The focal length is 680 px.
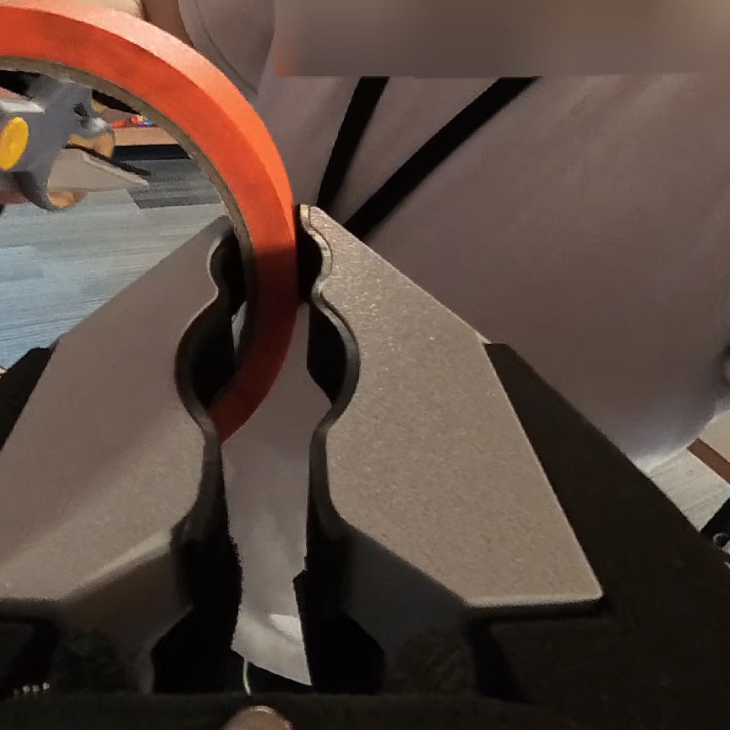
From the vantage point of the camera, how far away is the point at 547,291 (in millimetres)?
326

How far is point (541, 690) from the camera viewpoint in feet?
0.210

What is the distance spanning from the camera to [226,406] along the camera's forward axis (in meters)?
0.139

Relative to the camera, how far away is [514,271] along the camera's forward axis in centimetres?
33.0

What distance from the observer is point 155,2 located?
0.443 metres

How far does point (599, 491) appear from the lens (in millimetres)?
81

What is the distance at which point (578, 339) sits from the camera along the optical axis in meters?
0.328
